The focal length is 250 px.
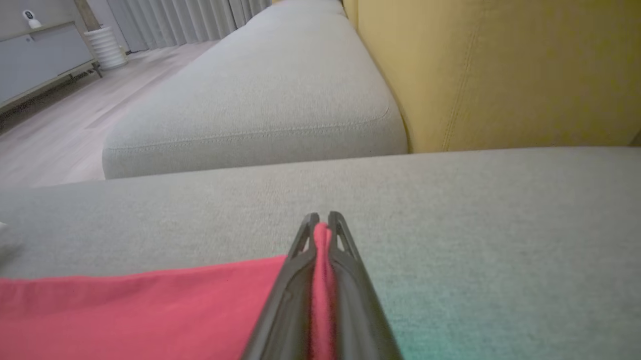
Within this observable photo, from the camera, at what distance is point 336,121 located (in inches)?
15.68

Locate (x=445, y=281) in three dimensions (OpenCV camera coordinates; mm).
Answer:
(68, 55, 130)

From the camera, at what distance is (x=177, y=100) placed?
1.574 feet

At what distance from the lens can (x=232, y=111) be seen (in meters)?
0.426

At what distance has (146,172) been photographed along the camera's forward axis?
0.417 metres

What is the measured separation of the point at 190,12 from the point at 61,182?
286.8cm

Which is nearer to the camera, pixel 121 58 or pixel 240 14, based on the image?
pixel 121 58

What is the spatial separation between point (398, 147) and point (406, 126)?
0.197ft

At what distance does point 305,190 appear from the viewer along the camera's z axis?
212mm

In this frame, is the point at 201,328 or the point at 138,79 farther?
the point at 138,79

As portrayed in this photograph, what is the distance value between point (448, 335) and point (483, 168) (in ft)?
0.529

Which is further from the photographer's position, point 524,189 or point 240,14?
point 240,14

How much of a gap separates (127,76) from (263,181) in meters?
2.779

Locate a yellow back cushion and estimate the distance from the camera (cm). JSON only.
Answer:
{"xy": [502, 74], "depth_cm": 28.5}

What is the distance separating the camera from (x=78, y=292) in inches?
5.13

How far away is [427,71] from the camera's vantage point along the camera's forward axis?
36.6cm

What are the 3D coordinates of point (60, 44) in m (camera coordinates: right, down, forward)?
(-2.143, -1.132, 2.021)

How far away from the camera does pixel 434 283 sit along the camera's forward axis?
13.0cm
